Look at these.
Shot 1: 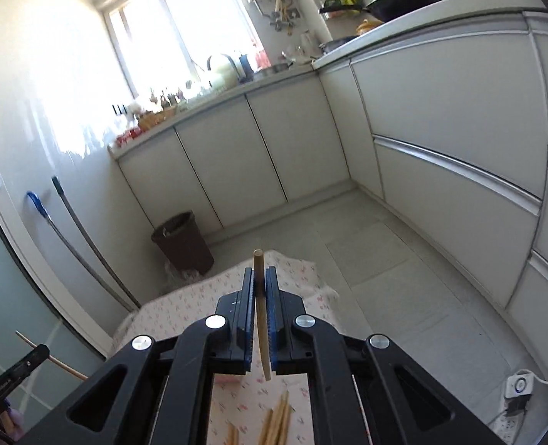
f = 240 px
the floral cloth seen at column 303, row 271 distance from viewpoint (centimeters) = 63
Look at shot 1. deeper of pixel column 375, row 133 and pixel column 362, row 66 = pixel column 375, row 133
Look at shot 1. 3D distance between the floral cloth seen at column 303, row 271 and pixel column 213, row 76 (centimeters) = 144
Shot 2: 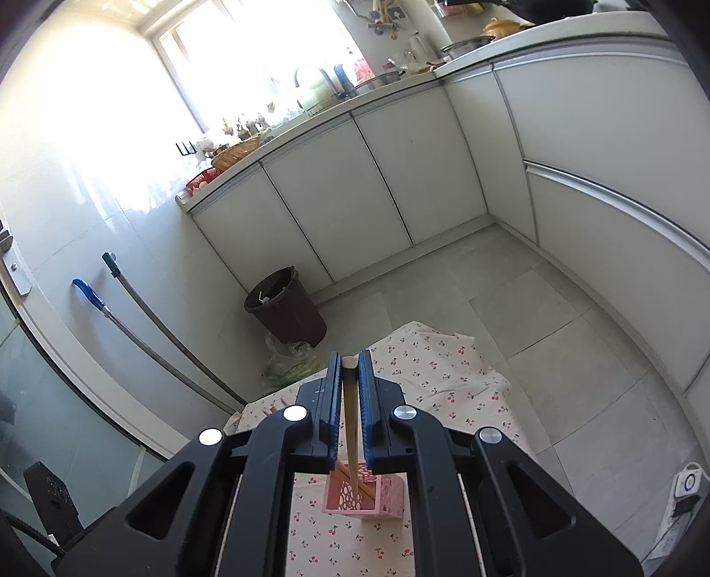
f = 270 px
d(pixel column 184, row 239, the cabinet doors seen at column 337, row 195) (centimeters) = 66
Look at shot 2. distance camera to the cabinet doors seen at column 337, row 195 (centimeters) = 106
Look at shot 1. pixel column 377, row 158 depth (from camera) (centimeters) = 92
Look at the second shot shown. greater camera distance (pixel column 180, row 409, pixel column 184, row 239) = pixel column 184, row 239
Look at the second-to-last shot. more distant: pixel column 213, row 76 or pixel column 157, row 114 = pixel column 213, row 76
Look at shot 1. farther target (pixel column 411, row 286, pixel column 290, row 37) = pixel column 290, row 37
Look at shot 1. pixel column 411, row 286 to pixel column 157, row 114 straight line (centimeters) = 146
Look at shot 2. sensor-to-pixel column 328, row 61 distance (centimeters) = 113
